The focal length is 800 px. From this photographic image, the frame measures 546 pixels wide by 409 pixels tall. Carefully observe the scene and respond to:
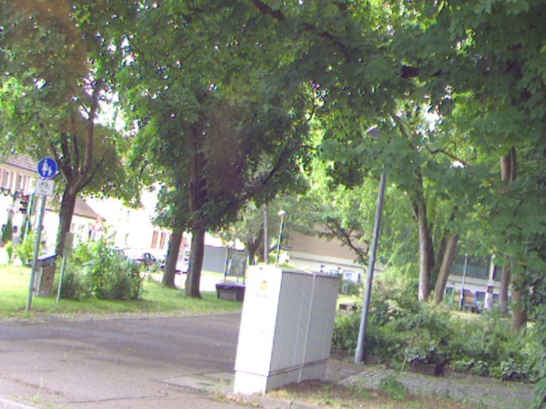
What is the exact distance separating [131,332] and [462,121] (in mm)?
8925

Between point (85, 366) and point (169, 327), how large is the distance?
6813 mm

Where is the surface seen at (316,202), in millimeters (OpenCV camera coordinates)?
(3160, -112, 56691)

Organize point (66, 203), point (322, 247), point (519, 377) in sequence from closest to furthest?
point (519, 377), point (66, 203), point (322, 247)

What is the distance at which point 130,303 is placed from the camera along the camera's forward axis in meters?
21.1

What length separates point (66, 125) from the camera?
3043 centimetres

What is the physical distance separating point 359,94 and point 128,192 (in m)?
27.6

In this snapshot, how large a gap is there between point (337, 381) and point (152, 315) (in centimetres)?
953

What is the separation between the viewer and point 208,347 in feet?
44.9

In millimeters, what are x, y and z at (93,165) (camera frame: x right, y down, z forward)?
(-7275, -1508, 33396)

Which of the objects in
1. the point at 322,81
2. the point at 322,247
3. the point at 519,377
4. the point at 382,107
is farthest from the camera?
the point at 322,247

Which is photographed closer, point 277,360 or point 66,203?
point 277,360

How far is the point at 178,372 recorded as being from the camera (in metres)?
10.1

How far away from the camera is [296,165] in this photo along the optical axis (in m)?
28.5

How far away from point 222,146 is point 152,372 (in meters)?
15.1

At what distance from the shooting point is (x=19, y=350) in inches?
406

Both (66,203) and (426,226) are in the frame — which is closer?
(66,203)

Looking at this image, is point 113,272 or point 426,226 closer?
point 113,272

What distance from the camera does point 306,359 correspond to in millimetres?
9371

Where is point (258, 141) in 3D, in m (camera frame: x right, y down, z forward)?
(-0.42, -1.87, 25.16)

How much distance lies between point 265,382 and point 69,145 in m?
25.4

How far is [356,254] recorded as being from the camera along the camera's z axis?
71234 millimetres

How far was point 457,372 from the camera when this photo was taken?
14690 mm
